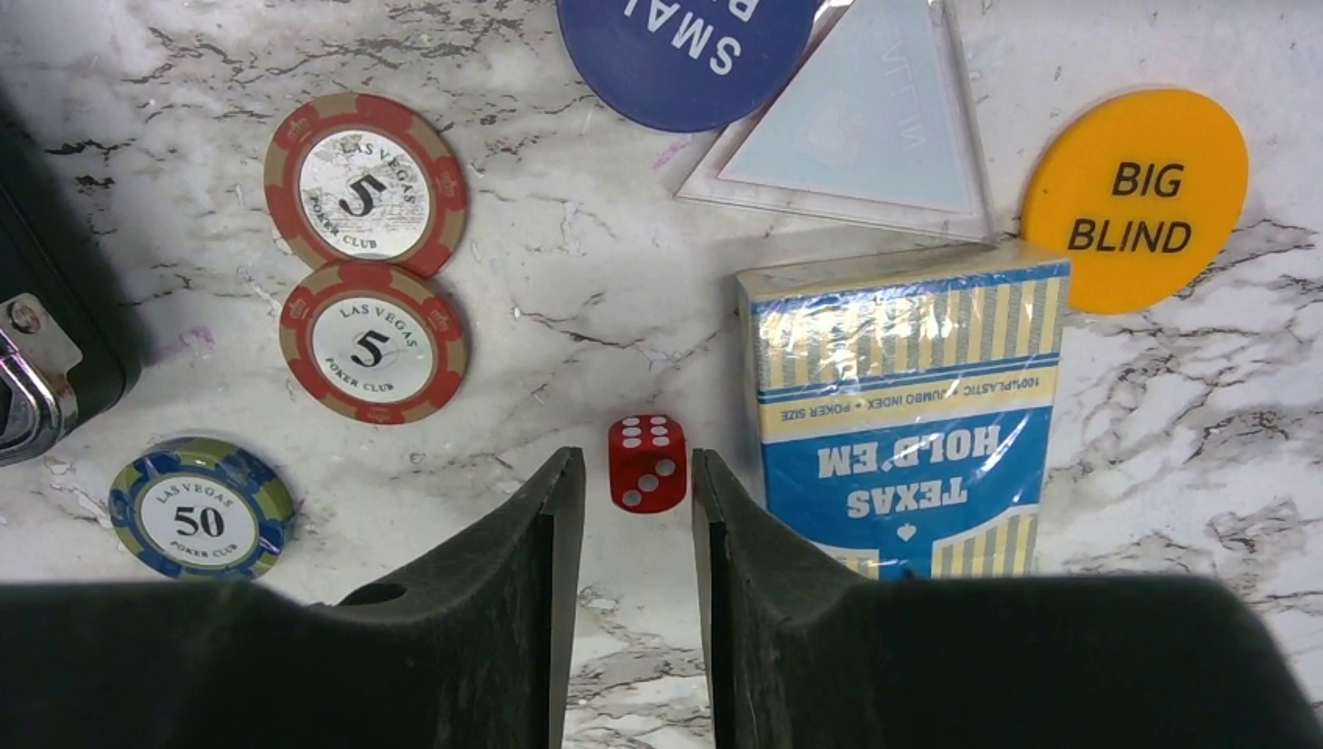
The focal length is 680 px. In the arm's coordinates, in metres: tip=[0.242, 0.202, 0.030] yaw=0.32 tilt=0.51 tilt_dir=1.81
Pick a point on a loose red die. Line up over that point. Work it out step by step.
Loose red die: pixel (648, 465)
Spot straight below the gripper: (641, 460)
Error right in the picture ≈ 0.002 m
Error up in the picture ≈ -0.002 m
Picture right, in the arm's axes = (cos(yaw), sin(yaw)) = (cos(0.32), sin(0.32)) = (0.949, 0.315)
Picture up, in the arm's axes = (-sin(yaw), cos(yaw)) = (-0.315, 0.949)
Move = error right × picture right + error up × picture up = 0.002 × (0.949, 0.315) + (-0.002) × (-0.315, 0.949) = (0.003, -0.001) m
New position = tip + move = (0.242, 0.202) + (0.003, -0.001) = (0.245, 0.201) m
Length of the move = √(0.003² + (-0.001)²) = 0.003 m
Lined up before moving (within 0.02 m)? 0.003 < 0.02, so yes
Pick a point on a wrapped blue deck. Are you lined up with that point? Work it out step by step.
Wrapped blue deck: pixel (905, 406)
Spot straight below the gripper: (641, 460)
Error right in the picture ≈ 0.057 m
Error up in the picture ≈ 0.013 m
Picture right, in the arm's axes = (cos(yaw), sin(yaw)) = (cos(0.32), sin(0.32)) = (0.949, 0.315)
Picture up, in the arm's axes = (-sin(yaw), cos(yaw)) = (-0.315, 0.949)
Move = error right × picture right + error up × picture up = 0.057 × (0.949, 0.315) + 0.013 × (-0.315, 0.949) = (0.050, 0.030) m
New position = tip + move = (0.242, 0.202) + (0.050, 0.030) = (0.292, 0.232) m
Length of the move = √(0.050² + 0.030²) = 0.058 m
Lined up (within 0.02 m)? 0.058 ≥ 0.02, so no
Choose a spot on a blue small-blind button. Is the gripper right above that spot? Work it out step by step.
Blue small-blind button: pixel (688, 38)
Spot straight below the gripper: (641, 460)
Error right in the picture ≈ 0.011 m
Error up in the picture ≈ 0.085 m
Picture right, in the arm's axes = (cos(yaw), sin(yaw)) = (cos(0.32), sin(0.32)) = (0.949, 0.315)
Picture up, in the arm's axes = (-sin(yaw), cos(yaw)) = (-0.315, 0.949)
Move = error right × picture right + error up × picture up = 0.011 × (0.949, 0.315) + 0.085 × (-0.315, 0.949) = (-0.016, 0.084) m
New position = tip + move = (0.242, 0.202) + (-0.016, 0.084) = (0.226, 0.286) m
Length of the move = √((-0.016)² + 0.084²) = 0.086 m
Lined up (within 0.02 m)? 0.086 ≥ 0.02, so no
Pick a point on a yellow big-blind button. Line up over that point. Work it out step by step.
Yellow big-blind button: pixel (1144, 194)
Spot straight below the gripper: (641, 460)
Error right in the picture ≈ 0.112 m
Error up in the picture ≈ 0.054 m
Picture right, in the arm's axes = (cos(yaw), sin(yaw)) = (cos(0.32), sin(0.32)) = (0.949, 0.315)
Picture up, in the arm's axes = (-sin(yaw), cos(yaw)) = (-0.315, 0.949)
Move = error right × picture right + error up × picture up = 0.112 × (0.949, 0.315) + 0.054 × (-0.315, 0.949) = (0.089, 0.087) m
New position = tip + move = (0.242, 0.202) + (0.089, 0.087) = (0.331, 0.289) m
Length of the move = √(0.089² + 0.087²) = 0.124 m
Lined up before moving (within 0.02 m)? 0.124 ≥ 0.02, so no
